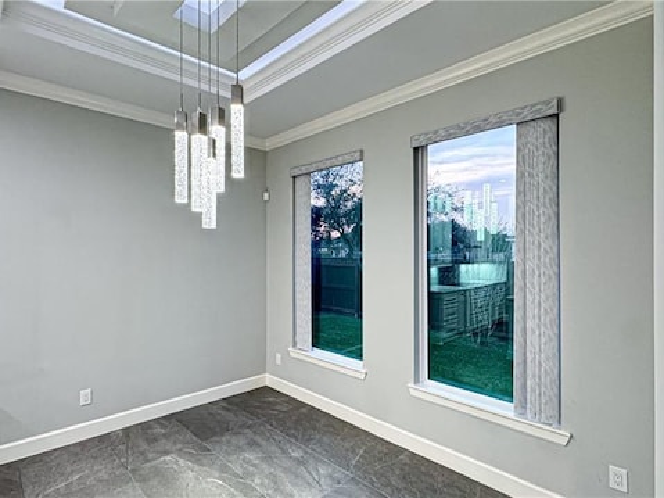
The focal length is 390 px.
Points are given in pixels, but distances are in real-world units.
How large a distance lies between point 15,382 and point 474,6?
12.5 ft

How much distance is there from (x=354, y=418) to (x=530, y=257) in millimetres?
2001

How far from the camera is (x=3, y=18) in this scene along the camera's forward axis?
6.73ft

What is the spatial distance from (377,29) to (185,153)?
1.30m

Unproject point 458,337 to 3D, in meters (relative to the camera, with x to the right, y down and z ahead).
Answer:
(0.91, 0.64, 2.87)

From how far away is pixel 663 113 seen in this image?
85 cm

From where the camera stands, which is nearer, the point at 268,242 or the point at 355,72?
the point at 355,72

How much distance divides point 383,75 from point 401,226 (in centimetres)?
111

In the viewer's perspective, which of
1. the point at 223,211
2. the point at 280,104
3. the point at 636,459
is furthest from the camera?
the point at 223,211

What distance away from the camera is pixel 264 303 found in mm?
4318

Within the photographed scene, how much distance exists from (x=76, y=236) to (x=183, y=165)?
68.2 inches

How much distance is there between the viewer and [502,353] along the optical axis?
2.64m

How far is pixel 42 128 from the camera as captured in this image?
2.81m

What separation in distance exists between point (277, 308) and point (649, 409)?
3096 mm

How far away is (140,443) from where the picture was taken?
296cm

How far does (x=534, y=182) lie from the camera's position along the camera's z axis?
94.0 inches

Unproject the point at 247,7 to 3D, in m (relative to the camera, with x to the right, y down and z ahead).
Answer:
(-0.48, -1.36, 2.17)

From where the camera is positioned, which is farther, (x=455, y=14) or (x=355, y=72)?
(x=355, y=72)

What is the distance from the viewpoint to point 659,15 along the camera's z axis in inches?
36.2

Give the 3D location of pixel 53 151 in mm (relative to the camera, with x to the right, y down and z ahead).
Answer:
(-2140, -744, 2859)

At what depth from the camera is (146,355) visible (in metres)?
3.36

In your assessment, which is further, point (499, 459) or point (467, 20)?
point (499, 459)

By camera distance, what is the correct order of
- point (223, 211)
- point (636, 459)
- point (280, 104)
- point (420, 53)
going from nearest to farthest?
1. point (636, 459)
2. point (420, 53)
3. point (280, 104)
4. point (223, 211)
